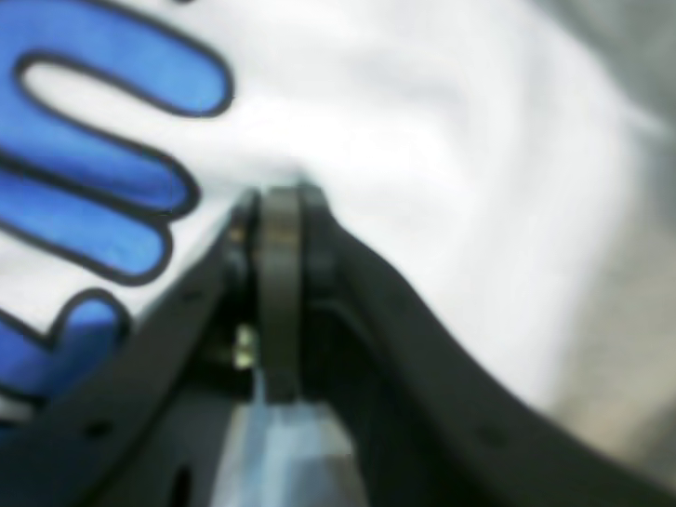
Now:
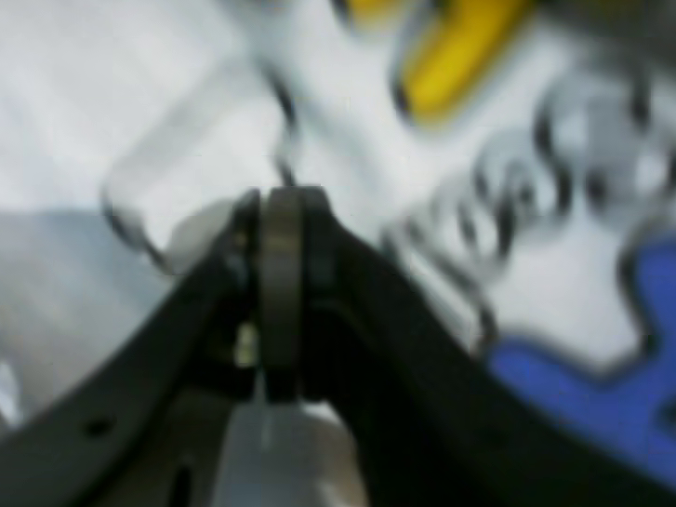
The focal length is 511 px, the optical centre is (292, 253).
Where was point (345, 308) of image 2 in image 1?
on the gripper
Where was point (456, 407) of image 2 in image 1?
on the gripper
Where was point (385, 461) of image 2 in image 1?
on the gripper
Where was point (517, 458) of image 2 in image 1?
on the gripper
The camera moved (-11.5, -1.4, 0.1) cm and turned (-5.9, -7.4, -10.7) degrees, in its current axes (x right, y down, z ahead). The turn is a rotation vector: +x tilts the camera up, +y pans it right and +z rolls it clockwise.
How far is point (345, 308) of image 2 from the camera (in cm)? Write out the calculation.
In image 1: it moves with the camera, so can't triangulate
Depth: about 8.4 cm
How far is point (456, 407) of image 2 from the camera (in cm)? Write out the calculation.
In image 1: it moves with the camera, so can't triangulate
Depth: about 6.2 cm
